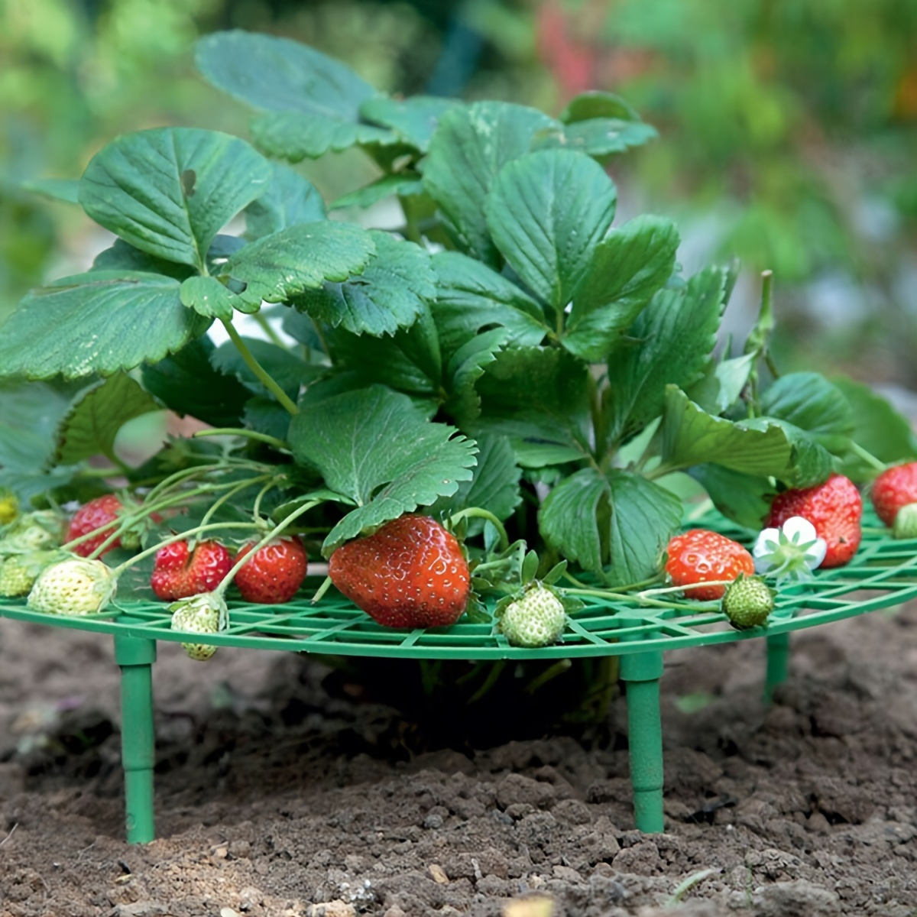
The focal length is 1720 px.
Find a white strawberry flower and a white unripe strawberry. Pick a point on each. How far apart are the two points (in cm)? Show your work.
White strawberry flower: pixel (789, 550), depth ≈ 56.7 cm
White unripe strawberry: pixel (72, 588), depth ≈ 55.2 cm
Offset across the image ≈ 23.4 cm
Depth offset = 56.7 - 55.2 = 1.5 cm
Straight-line distance = √(offset across the image² + depth offset²) = √(23.4² + 1.5²) = 23.4 cm
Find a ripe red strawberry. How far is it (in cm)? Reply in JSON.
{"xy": [403, 574], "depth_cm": 52.9}
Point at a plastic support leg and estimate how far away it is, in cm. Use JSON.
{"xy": [137, 733], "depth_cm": 55.8}
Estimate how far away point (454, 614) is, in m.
0.541
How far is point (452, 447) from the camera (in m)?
0.533
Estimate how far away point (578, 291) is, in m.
0.589
